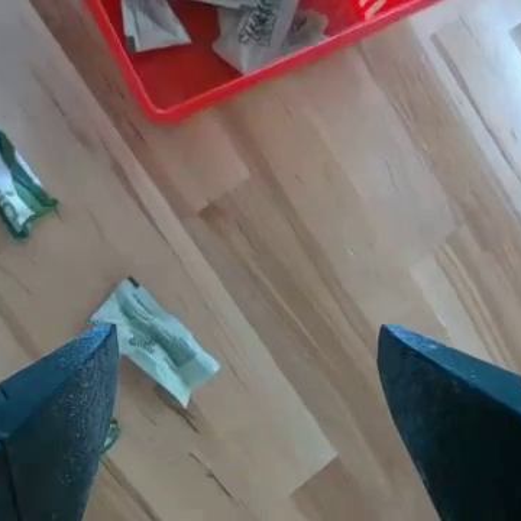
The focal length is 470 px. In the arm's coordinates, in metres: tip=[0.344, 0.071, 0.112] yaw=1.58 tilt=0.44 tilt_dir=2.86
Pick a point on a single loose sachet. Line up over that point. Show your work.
Single loose sachet: pixel (155, 342)
Spot straight below the gripper: (198, 315)
Offset right in the image ≈ -0.021 m
Offset up in the image ≈ -0.013 m
Image right, in the arm's axes = (cos(yaw), sin(yaw)) = (cos(1.58), sin(1.58)) = (-0.009, 1.000)
Image up, in the arm's axes = (-sin(yaw), cos(yaw)) = (-1.000, -0.009)
Move = offset right × image right + offset up × image up = -0.021 × (-0.009, 1.000) + (-0.013) × (-1.000, -0.009) = (0.013, -0.021) m
New position = tip + move = (0.344, 0.071) + (0.013, -0.021) = (0.357, 0.050) m
Length of the move = √(0.013² + (-0.021)²) = 0.025 m
Lined up already (within 0.02 m)? 0.025 ≥ 0.02, so no
